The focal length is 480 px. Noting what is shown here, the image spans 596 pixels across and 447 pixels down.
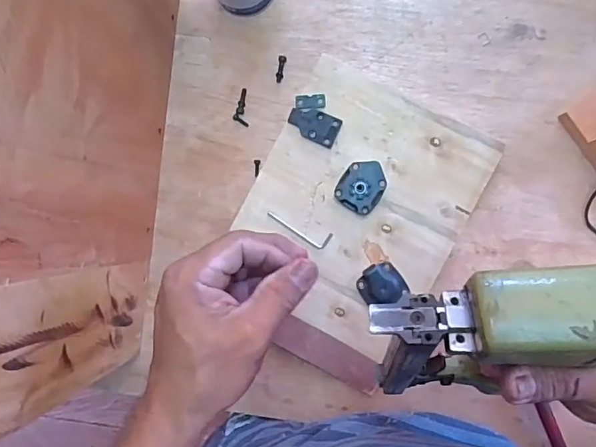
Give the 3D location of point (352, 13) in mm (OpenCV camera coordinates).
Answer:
(57, -216, 493)

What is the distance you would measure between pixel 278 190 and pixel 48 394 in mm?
263

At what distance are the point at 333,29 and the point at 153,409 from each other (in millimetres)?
394

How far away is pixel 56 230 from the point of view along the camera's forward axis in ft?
1.132

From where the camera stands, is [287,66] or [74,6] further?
[287,66]

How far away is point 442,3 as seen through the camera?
48.4 centimetres

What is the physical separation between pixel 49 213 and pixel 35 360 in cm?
10.3

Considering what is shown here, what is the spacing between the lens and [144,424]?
274 millimetres

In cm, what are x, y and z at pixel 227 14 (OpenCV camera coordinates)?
(-7.4, -21.9, 50.6)

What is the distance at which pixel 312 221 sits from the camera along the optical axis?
48.9cm

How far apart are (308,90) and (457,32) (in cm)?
16.2

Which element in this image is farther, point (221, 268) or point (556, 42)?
point (556, 42)

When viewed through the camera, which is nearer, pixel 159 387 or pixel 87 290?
pixel 159 387

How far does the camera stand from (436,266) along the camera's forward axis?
1.561 feet

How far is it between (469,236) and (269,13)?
308mm

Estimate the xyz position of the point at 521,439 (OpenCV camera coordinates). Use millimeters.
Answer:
(220, 212, 465)

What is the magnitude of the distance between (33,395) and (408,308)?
0.269 meters

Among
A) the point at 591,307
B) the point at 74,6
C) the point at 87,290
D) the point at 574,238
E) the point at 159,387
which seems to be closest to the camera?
the point at 591,307

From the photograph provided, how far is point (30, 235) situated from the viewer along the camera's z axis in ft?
1.041

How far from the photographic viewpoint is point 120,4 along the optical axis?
0.398m

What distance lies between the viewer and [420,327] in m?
0.248

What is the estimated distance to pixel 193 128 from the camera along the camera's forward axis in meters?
0.509

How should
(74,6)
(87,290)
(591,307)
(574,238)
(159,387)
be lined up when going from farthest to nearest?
(574,238), (87,290), (74,6), (159,387), (591,307)
